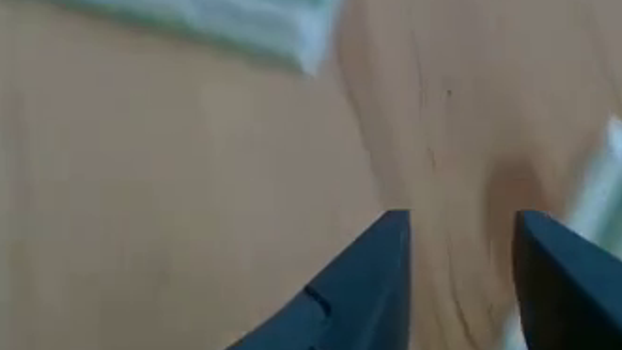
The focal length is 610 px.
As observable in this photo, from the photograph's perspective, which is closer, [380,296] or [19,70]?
[380,296]

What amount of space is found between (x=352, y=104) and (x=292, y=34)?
0.024 m

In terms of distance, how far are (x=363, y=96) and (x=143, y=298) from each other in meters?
0.067

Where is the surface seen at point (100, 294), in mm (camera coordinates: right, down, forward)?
(-45, 26, 145)

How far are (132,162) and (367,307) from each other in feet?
0.315

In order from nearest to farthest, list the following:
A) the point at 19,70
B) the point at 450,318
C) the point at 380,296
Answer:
the point at 380,296
the point at 450,318
the point at 19,70

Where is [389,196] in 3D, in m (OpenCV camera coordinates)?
(0.019, 0.005, 0.143)

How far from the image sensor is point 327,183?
0.476 feet

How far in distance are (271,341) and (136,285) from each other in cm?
8.8

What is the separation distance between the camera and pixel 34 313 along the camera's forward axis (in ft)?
0.478

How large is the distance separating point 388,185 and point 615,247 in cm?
5.5

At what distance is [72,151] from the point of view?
154mm

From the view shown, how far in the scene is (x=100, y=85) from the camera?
157 mm

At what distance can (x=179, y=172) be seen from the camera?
15.0 cm

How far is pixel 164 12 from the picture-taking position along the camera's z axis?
0.525ft

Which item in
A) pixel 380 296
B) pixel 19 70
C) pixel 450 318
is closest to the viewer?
pixel 380 296

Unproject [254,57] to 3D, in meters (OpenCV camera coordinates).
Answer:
(-0.013, -0.029, 0.155)

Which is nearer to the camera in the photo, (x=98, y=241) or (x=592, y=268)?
(x=592, y=268)

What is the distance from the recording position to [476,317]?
0.134 m

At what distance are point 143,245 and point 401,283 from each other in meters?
0.081

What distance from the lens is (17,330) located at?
0.145 metres

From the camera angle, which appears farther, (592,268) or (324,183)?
(324,183)

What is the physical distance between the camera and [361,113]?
148 millimetres
